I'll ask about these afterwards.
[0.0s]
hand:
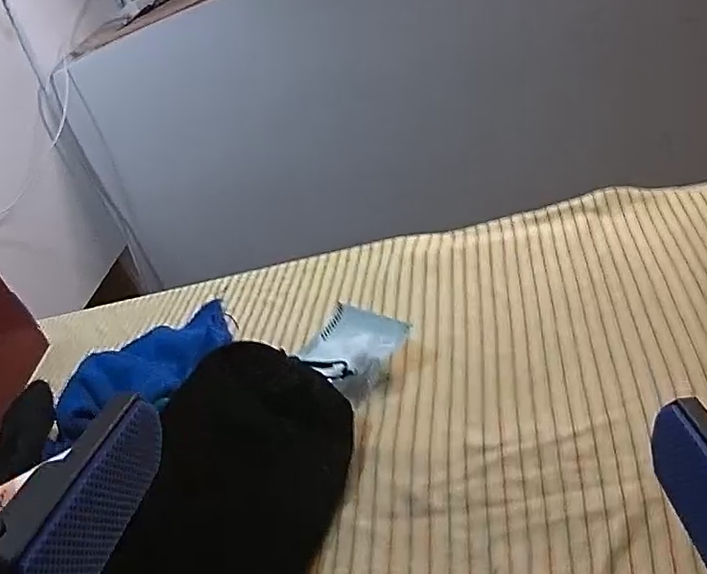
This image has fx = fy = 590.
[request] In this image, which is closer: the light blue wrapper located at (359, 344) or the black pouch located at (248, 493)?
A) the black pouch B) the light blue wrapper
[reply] A) the black pouch
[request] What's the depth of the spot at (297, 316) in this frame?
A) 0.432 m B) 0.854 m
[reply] A) 0.432 m
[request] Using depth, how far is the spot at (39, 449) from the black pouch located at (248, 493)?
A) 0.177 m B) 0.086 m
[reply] A) 0.177 m
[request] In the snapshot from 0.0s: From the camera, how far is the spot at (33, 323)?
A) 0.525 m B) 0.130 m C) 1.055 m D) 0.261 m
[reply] A) 0.525 m
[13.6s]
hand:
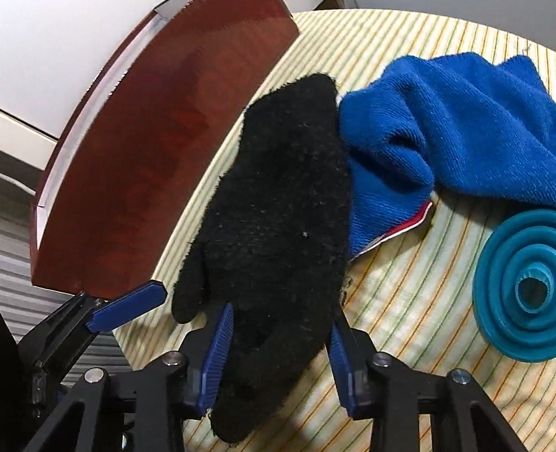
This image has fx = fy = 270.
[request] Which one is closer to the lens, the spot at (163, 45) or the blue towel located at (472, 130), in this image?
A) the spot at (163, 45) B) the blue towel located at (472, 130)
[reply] B) the blue towel located at (472, 130)
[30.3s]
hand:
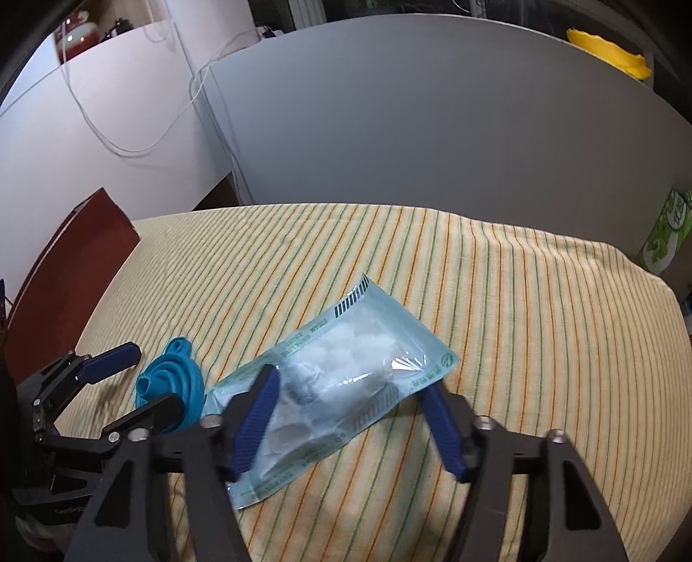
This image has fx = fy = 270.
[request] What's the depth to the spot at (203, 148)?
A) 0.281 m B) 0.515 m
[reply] B) 0.515 m
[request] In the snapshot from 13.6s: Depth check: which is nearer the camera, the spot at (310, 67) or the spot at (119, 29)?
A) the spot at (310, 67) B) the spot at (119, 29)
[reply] A) the spot at (310, 67)
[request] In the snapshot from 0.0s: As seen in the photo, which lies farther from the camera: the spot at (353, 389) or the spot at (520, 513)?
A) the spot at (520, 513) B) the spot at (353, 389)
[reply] B) the spot at (353, 389)
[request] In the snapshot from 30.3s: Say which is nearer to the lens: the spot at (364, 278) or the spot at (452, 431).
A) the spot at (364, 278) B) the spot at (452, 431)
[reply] B) the spot at (452, 431)
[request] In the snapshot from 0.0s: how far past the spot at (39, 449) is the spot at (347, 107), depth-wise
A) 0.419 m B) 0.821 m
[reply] A) 0.419 m
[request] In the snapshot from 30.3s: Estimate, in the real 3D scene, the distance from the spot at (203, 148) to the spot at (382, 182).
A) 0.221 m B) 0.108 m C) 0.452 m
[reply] C) 0.452 m
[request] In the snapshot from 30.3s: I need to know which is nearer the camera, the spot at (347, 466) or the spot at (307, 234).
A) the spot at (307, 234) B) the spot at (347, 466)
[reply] B) the spot at (347, 466)
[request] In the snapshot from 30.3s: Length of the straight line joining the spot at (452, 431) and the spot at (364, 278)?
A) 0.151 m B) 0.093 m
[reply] B) 0.093 m
